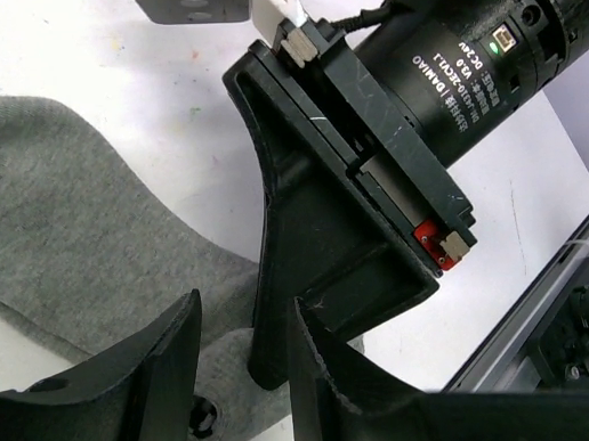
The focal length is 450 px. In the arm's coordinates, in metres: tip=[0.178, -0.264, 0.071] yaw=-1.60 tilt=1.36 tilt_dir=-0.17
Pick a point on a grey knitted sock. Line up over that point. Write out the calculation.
Grey knitted sock: pixel (19, 201)
Spot straight below the gripper: (170, 341)
Offset right in the image ≈ -0.071 m
Offset up in the image ≈ 0.043 m
Image right, in the arm's axes = (cos(yaw), sin(yaw)) = (cos(-1.60), sin(-1.60)) = (-0.029, -1.000)
Image up, in the arm's axes = (-sin(yaw), cos(yaw)) = (1.000, -0.029)
Move = offset right * image right + offset up * image up = -0.071 * (-0.029, -1.000) + 0.043 * (1.000, -0.029) = (0.045, 0.070) m
Target = tip + move = (0.178, -0.264) + (0.045, 0.070) = (0.223, -0.194) m
Distance to move = sqrt(0.045^2 + 0.070^2) = 0.083 m
Lined up before the move (within 0.02 m)? 0.083 >= 0.02, so no
